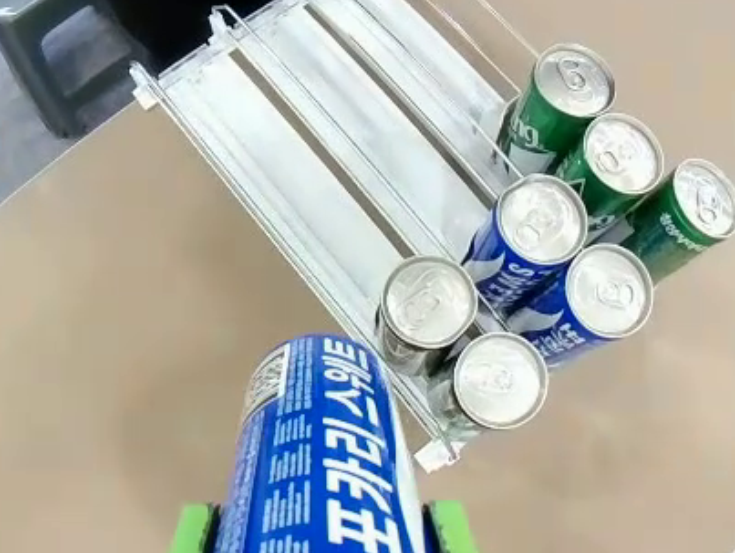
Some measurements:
The point at [652, 263] sits 397 millimeters from the camera.
The distance from the dispenser located at [289, 90] to the blue Pocari Sweat can located at [320, 471] is 432 millimeters.
The camera sees the dispenser located at [289, 90] at a depth of 514 millimeters.
Looking at the blue Pocari Sweat can located at [320, 471] and the point at [303, 44], the camera sits closer to the blue Pocari Sweat can located at [320, 471].
From the camera's viewpoint, the closer of the point at [115, 44] and the point at [413, 210] is the point at [413, 210].
